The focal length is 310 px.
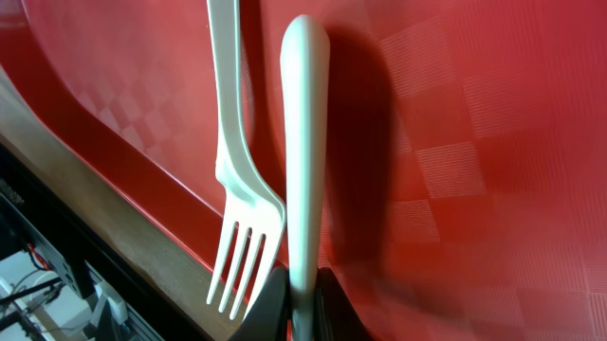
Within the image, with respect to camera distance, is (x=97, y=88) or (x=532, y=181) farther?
(x=97, y=88)

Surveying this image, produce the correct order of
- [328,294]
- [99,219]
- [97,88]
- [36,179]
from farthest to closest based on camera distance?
[36,179] > [99,219] > [97,88] > [328,294]

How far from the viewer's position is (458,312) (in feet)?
0.277

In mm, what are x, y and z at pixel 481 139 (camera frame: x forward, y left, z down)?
(62, -37, -6)

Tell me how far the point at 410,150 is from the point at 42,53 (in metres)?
0.180

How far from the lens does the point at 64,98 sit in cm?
15.5

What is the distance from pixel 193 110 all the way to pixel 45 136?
18.3cm

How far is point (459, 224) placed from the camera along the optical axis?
0.239 ft

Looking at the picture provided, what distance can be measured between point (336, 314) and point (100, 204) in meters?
0.217

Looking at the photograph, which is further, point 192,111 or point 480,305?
point 192,111

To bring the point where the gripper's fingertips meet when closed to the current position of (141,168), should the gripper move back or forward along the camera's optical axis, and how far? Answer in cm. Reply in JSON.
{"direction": "forward", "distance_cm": 4.5}

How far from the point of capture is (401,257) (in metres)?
0.087

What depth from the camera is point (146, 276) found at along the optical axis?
0.768ft

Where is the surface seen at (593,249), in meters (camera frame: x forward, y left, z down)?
(0.060, -0.058, 0.016)

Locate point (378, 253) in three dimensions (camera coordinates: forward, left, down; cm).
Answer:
(9.1, -2.3, 2.5)

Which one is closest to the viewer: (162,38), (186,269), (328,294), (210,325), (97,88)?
(328,294)

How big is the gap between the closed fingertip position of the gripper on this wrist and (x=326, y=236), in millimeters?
16

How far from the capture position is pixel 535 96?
0.054 metres

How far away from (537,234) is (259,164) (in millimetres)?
75

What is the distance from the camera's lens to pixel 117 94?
0.434 ft

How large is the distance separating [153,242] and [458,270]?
18.0 cm

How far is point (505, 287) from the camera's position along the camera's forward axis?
0.242ft

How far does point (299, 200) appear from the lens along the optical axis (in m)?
0.073

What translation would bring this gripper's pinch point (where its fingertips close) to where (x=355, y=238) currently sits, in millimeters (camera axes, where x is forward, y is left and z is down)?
(-2, -17, -14)

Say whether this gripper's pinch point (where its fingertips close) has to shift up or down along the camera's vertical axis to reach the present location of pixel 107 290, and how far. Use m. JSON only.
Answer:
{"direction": "down", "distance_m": 0.059}

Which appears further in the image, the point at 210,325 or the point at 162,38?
the point at 210,325
